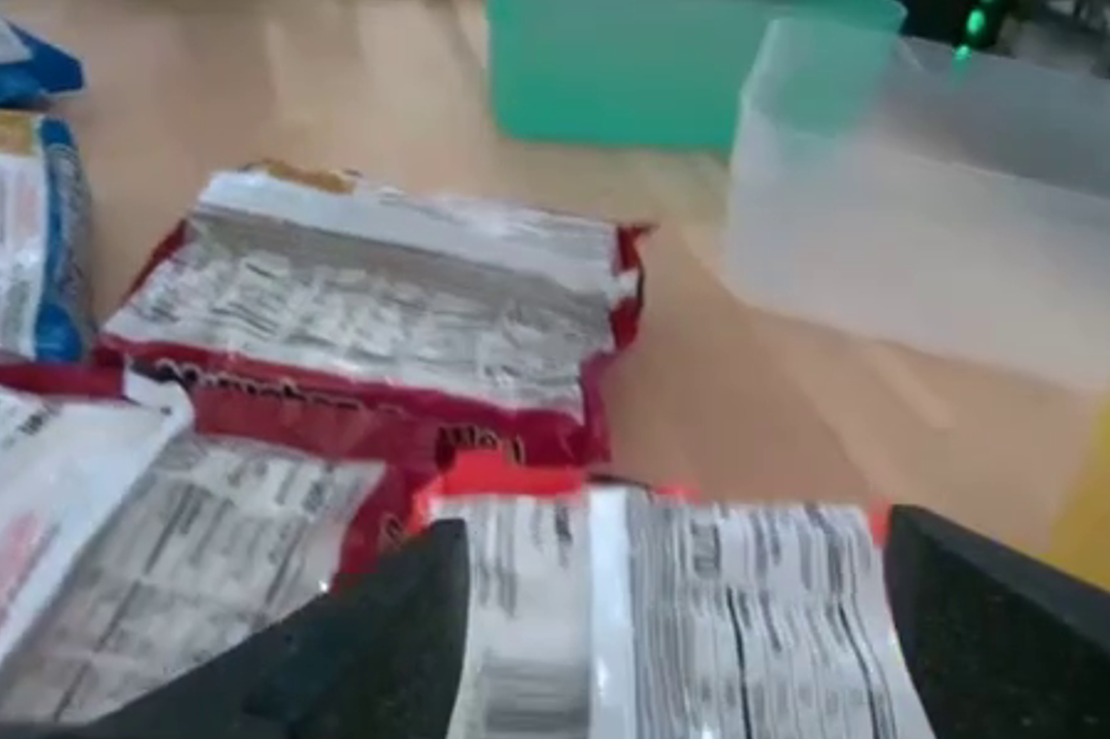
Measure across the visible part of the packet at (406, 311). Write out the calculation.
Physical size ≈ 12.9 cm
Opposite edges: (148, 264), (617, 351)
Apparent size = √((617 − 148)² + (351 − 264)²) = 477 px
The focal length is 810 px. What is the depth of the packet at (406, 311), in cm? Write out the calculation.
Distance from the camera = focal length × physical size ÷ apparent size = 810 × 12.9 ÷ 477 = 21.9 cm
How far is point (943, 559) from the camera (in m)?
0.089
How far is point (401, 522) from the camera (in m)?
0.174
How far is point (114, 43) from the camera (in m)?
0.391
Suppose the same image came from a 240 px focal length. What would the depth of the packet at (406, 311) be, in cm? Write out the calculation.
Distance from the camera = focal length × physical size ÷ apparent size = 240 × 12.9 ÷ 477 = 6.5 cm
